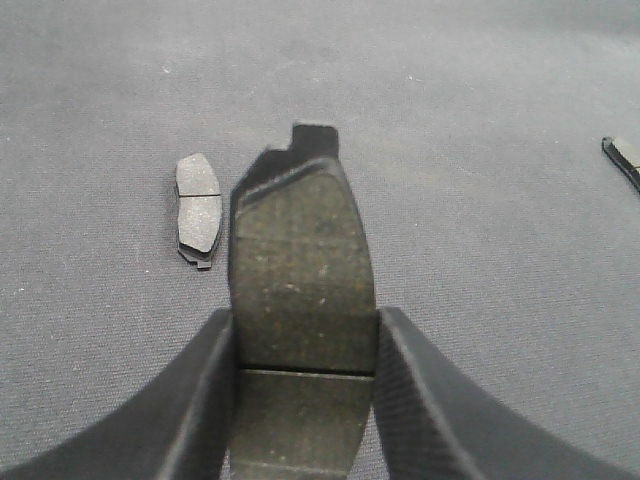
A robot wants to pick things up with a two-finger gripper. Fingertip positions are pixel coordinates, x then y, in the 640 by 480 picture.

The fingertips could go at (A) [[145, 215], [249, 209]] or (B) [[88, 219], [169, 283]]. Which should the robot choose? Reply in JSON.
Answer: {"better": "A", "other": "misses"}

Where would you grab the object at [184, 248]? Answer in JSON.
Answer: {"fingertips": [[163, 210], [233, 210]]}

